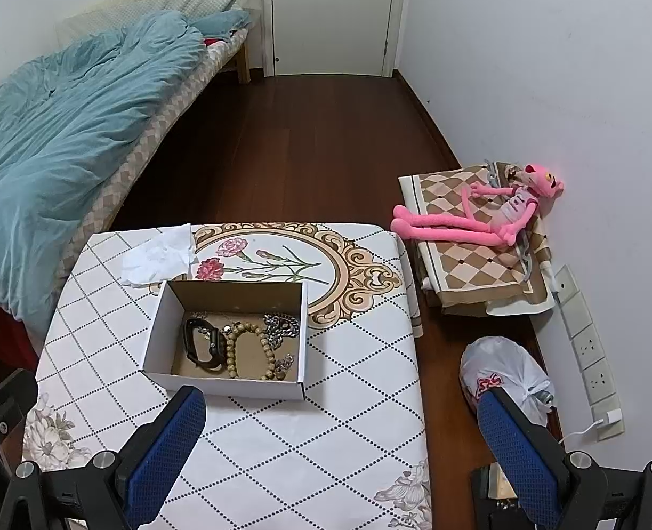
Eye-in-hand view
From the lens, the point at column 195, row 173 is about 4 feet away.
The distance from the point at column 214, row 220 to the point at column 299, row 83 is 5 feet.
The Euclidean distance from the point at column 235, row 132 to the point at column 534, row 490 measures 6 feet.
